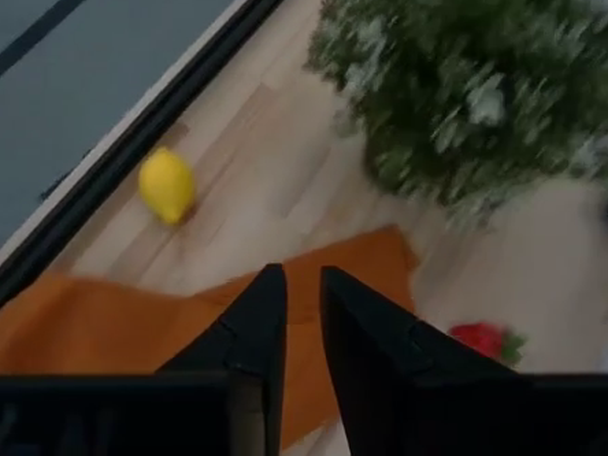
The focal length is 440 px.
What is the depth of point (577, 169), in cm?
22.8
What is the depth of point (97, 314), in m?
0.299
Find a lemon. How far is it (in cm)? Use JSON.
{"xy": [166, 185], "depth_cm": 33.6}
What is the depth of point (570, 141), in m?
0.213
